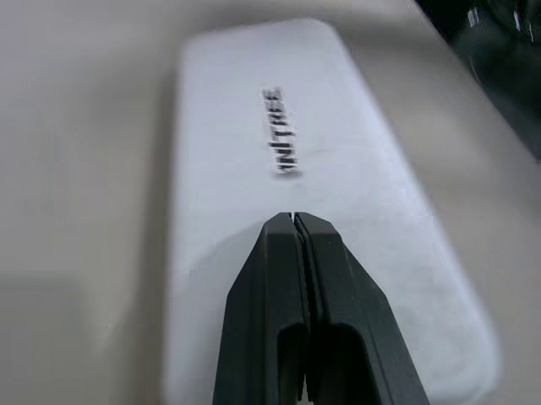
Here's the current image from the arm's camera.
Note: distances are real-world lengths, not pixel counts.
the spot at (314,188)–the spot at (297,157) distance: 1.4 cm
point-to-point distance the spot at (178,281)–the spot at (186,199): 2.8 cm
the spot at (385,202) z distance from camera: 10.5 cm
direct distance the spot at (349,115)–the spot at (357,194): 3.6 cm
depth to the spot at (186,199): 10.9 cm
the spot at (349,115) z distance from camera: 12.6 cm
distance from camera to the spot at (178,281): 9.5 cm
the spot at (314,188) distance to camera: 10.7 cm
